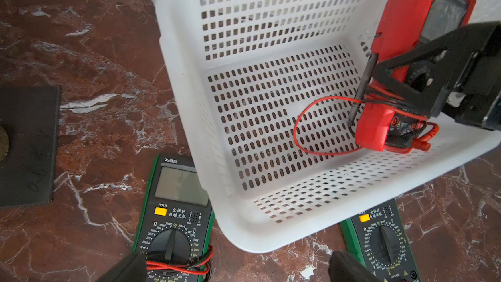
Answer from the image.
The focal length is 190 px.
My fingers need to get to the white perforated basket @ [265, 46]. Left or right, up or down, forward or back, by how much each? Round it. right 5 centimeters; up 9 centimeters; forward 28 centimeters
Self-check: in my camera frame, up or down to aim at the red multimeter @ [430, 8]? up
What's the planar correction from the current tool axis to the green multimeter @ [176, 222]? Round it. left 7 centimeters; down 8 centimeters
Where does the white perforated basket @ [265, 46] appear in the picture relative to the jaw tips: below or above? above
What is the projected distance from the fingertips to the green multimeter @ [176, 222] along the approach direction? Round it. about 10 centimeters
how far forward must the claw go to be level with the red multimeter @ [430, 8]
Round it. about 17 centimeters
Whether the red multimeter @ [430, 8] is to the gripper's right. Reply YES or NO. YES
